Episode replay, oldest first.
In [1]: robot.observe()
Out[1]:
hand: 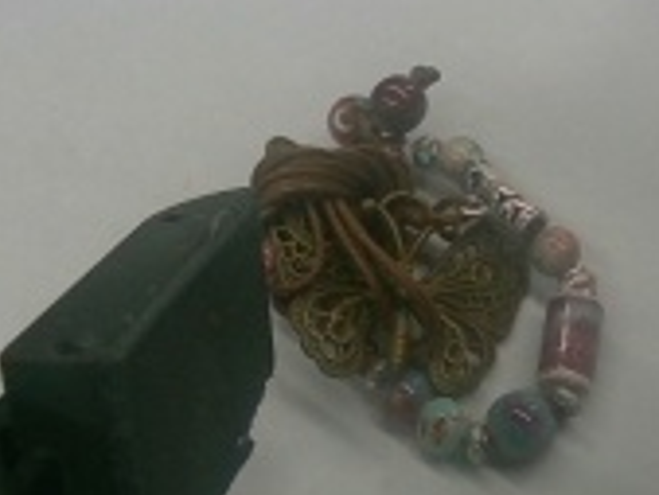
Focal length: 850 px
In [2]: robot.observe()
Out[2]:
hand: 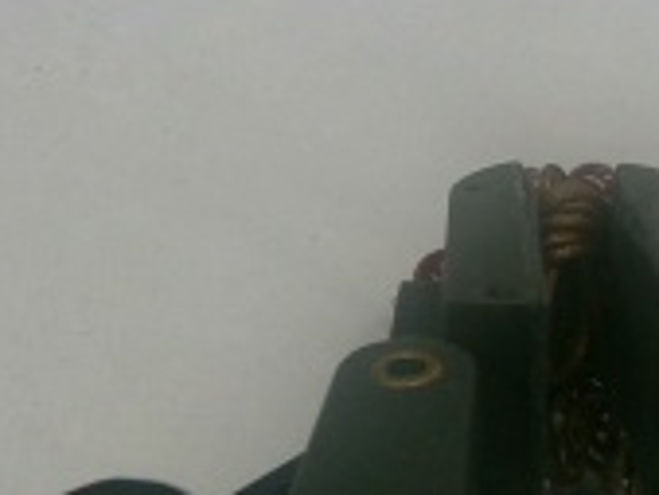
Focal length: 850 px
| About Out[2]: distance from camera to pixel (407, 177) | 149 millimeters |
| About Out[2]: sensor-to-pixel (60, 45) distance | 177 millimeters |
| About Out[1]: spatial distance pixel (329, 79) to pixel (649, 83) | 64 millimeters |
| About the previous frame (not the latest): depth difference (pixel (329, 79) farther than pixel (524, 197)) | 25 millimeters |
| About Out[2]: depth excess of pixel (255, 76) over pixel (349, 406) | 98 millimeters |
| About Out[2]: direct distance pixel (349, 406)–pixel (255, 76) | 109 millimeters |
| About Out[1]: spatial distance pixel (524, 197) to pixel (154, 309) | 89 millimeters |
